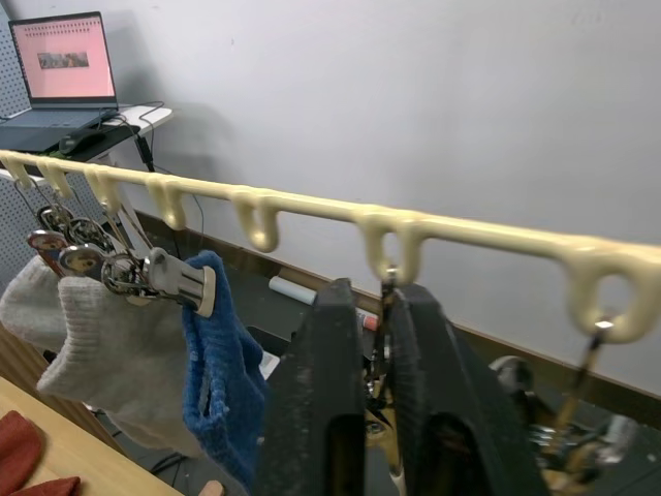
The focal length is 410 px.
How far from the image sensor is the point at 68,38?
104.7 cm

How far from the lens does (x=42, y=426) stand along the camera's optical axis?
1.070 feet

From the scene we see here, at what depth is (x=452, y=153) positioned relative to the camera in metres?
0.854

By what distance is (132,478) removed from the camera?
28.8cm

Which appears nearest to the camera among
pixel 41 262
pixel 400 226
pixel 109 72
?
pixel 400 226

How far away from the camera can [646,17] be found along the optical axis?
58.9cm

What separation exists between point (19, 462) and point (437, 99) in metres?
0.814

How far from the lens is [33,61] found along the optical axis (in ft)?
3.759

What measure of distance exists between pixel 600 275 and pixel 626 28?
29.19 inches

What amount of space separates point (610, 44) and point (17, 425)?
884 mm

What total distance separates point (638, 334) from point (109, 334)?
0.190 metres

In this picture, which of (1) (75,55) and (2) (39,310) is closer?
(2) (39,310)

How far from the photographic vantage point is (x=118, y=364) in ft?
0.609

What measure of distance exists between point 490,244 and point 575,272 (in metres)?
0.018

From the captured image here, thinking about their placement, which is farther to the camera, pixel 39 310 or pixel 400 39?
pixel 400 39

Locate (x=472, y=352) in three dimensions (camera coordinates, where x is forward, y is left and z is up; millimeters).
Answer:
(76, -26, -20)

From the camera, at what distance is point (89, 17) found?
3.235 feet

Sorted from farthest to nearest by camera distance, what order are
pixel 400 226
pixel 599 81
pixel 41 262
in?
1. pixel 599 81
2. pixel 41 262
3. pixel 400 226

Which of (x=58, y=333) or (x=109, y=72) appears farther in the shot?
(x=109, y=72)

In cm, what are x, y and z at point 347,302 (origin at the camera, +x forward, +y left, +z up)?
(8.5, -0.3, -1.2)

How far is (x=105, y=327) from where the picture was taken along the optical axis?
0.572 feet

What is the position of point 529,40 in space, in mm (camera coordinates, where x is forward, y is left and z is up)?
(673, -331, 345)
